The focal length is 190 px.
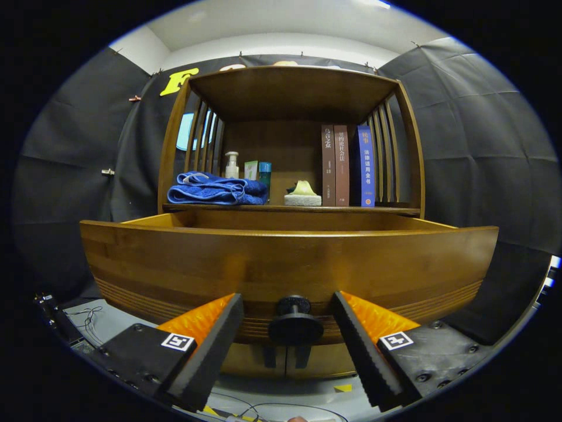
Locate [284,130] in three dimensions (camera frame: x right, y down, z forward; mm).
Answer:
(9, -348, 664)

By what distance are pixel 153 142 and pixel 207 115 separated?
698 mm

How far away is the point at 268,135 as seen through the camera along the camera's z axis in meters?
0.668

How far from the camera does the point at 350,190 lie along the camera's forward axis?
0.583 m

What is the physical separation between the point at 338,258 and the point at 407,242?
60 mm

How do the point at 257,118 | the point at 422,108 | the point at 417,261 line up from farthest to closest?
the point at 422,108
the point at 257,118
the point at 417,261

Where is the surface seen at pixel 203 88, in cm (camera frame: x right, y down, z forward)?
(-22.0, -39.1, 39.3)

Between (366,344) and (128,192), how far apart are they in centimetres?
137.3

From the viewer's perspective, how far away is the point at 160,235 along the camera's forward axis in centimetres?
13.1

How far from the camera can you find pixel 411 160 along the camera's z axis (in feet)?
1.096

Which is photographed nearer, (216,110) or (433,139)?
(216,110)

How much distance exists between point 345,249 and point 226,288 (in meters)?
0.096

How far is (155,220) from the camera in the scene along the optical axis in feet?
0.899

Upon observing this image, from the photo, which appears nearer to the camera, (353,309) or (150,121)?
(353,309)

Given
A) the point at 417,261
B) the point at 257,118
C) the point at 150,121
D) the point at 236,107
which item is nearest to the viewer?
the point at 417,261

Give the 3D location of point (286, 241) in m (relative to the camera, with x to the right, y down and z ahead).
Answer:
(0.004, 0.023, 0.128)

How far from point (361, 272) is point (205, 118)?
23.50 inches

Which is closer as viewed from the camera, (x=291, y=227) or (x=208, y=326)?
(x=208, y=326)

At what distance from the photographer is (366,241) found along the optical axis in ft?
0.418

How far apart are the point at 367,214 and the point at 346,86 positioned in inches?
15.65

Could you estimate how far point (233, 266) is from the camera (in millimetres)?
131

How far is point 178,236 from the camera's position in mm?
130

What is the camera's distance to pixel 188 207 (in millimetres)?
339
